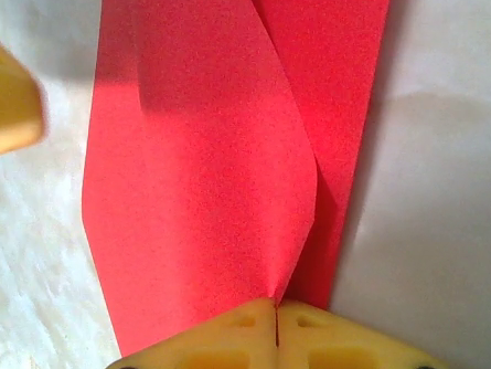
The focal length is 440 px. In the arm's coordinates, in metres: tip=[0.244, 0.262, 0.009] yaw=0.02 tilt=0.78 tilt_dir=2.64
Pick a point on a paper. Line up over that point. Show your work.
Paper: at (206, 142)
Spot straight below the gripper: (282, 318)
Gap right in the picture ~ -0.017 m
Gap up in the picture ~ 0.038 m
Picture right, in the arm's axes = (cos(yaw), sin(yaw)) = (cos(0.02), sin(0.02)) = (1.000, 0.020)
Picture up, in the arm's axes = (-sin(yaw), cos(yaw)) = (-0.020, 1.000)
Move = gap right * picture right + gap up * picture up = -0.017 * (1.000, 0.020) + 0.038 * (-0.020, 1.000) = (-0.018, 0.038) m
Target = tip + move = (0.244, 0.262) + (-0.018, 0.038) = (0.226, 0.300) m
Distance to move = sqrt((-0.018)**2 + 0.038**2) = 0.042 m
Lined up already (within 0.02 m)? 0.042 >= 0.02, so no
